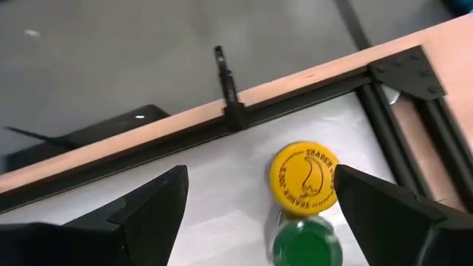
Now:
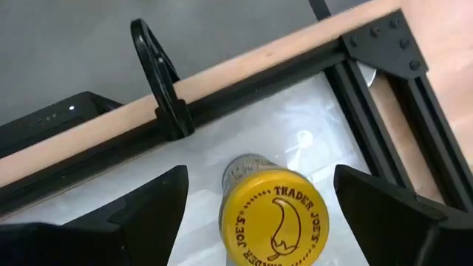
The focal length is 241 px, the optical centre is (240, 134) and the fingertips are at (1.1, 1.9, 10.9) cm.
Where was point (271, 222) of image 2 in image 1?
[303, 171]
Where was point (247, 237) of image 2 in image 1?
[287, 181]
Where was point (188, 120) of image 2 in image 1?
[245, 118]
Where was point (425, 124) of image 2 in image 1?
[443, 139]
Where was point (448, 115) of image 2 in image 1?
[467, 134]
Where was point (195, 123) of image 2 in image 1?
[249, 122]
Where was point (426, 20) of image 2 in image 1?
[445, 55]
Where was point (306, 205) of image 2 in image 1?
[327, 163]
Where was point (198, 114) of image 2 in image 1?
[252, 115]
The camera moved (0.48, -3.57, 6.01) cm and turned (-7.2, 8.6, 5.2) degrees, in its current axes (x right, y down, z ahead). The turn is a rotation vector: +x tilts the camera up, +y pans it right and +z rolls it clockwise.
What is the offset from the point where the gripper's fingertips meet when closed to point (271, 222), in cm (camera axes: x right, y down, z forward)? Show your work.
In image 1: (303, 171)
Lens distortion: small
With the camera's turn undone = (303, 171) rotated by (7.2, -8.6, -5.2) degrees = (267, 136)
Parallax in y = 136 - 222 = -86 px
Pixels from centre = 136 - 134 = 2 px
Depth = (focal length · move down - pixels from centre · move ahead) / parallax = (241 · (-3.57) - 2 · 6.01) / (-86) = (-860.37 - 12.02) / (-86) = -872.39 / (-86) = 10.1 cm
Right of the camera = (x - centre x) · depth / focal length = (271 - 240) · 10.1 / 241 = 1.3 cm
Down from the camera = (y - centre y) · depth / focal length = (222 - 134) · 10.1 / 241 = 3.7 cm
Offset = (right, down, depth) - fingertips = (1.3, 3.7, 10.1) - (1.1, 1.9, 10.9) = (0.2, 1.8, -0.8) cm
Is that point where the fingertips would close? maybe
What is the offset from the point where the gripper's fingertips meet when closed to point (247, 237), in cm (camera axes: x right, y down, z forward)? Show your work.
In image 1: (287, 181)
Lens distortion: small
With the camera's turn undone = (287, 181) rotated by (7.2, -8.6, -5.2) degrees = (252, 147)
Parallax in y = 147 - 237 = -90 px
Pixels from centre = 147 - 134 = 13 px
Depth = (focal length · move down - pixels from centre · move ahead) / parallax = (241 · (-3.57) - 13 · 6.01) / (-90) = (-860.37 - 78.13) / (-90) = -938.5 / (-90) = 10.4 cm
Right of the camera = (x - centre x) · depth / focal length = (247 - 240) · 10.4 / 241 = 0.3 cm
Down from the camera = (y - centre y) · depth / focal length = (237 - 134) · 10.4 / 241 = 4.4 cm
Offset = (right, down, depth) - fingertips = (0.3, 4.4, 10.4) - (1.1, 1.9, 10.9) = (-0.8, 2.5, -0.5) cm
Is that point where the fingertips would close? no
